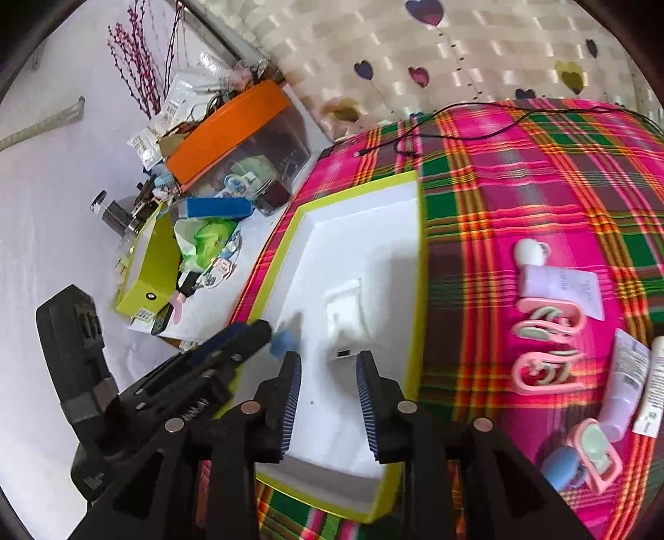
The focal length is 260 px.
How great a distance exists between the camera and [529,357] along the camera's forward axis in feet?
0.34

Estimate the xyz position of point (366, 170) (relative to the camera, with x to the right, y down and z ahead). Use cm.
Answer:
(5.5, -18.1, 34.7)

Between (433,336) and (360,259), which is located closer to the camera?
(433,336)

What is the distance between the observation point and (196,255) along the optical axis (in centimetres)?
44.3

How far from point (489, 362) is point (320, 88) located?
496 millimetres

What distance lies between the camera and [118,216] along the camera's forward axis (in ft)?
2.00

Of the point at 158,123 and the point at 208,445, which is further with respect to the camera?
the point at 158,123

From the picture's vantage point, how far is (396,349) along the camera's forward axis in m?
0.17

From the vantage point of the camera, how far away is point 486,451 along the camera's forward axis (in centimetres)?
5.3

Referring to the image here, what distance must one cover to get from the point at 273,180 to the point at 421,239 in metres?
0.33

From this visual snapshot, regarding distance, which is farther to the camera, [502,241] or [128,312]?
[128,312]

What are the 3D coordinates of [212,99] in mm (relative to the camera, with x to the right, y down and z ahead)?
(-201, -333, 311)

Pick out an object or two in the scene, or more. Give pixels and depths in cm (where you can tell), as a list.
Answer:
- purple tube (556, 283)
- white packet (344, 315): 19.9 cm
- blue ball (560, 465)
- tray (353, 191): 26.3 cm

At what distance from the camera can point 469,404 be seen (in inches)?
4.88

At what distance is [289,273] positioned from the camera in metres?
0.28

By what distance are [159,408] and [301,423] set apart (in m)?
0.11

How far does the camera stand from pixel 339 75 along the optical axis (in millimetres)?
343

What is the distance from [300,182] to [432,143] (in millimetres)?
264
